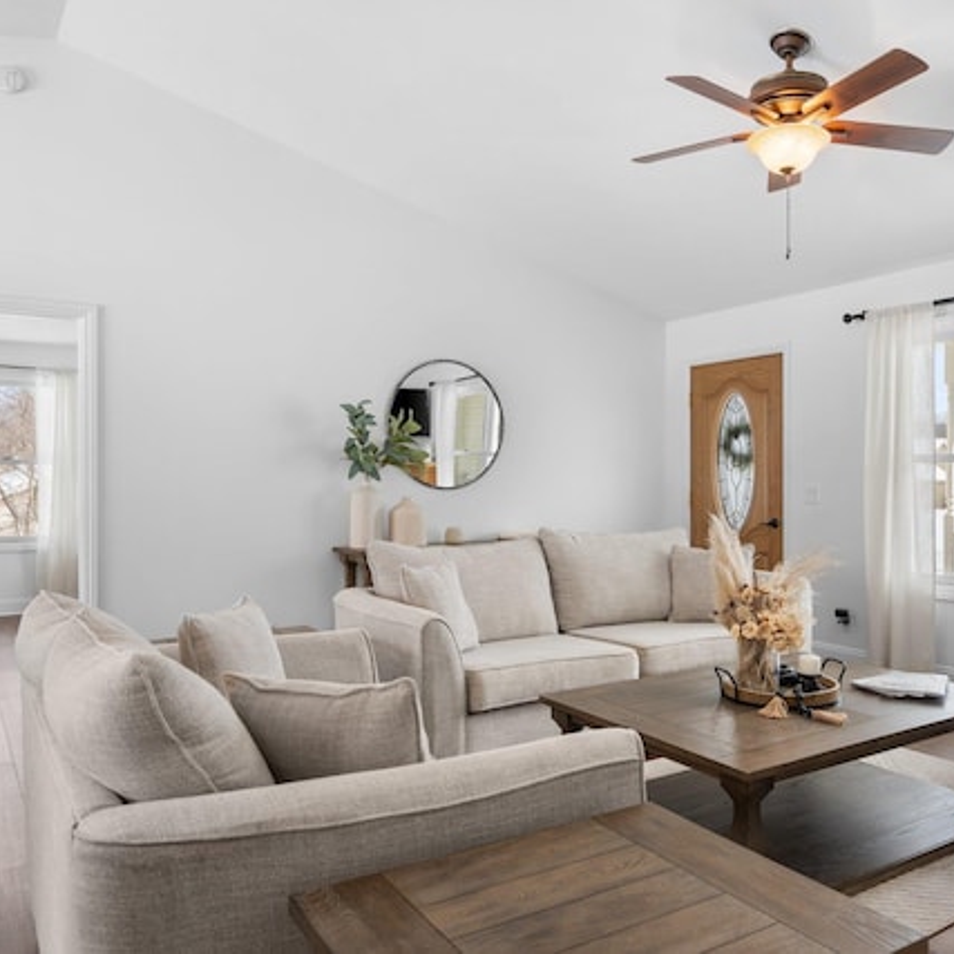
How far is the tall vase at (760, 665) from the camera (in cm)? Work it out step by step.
Opposite edges: (757, 639), (757, 692)
Actual size: about 16.8 cm
Apparent size = 692 - 639 = 53 px
Focal length: about 890 px
Distance from the camera = focal length * actual size / apparent size = 890 * 16.8 / 53 = 282.1 cm
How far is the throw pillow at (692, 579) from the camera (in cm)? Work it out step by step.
Opposite edges: (693, 547), (692, 622)
Actual size: about 37.6 cm
Apparent size = sqrt((693 - 692)^2 + (622 - 547)^2) = 75 px
Distance from the camera = focal length * actual size / apparent size = 890 * 37.6 / 75 = 446.2 cm
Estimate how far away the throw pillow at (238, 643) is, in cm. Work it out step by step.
Opposite edges: (181, 662), (275, 635)
Actual size: about 24.0 cm
Apparent size = sqrt((275 - 181)^2 + (662 - 635)^2) = 98 px
Distance from the camera = focal length * actual size / apparent size = 890 * 24.0 / 98 = 218.0 cm
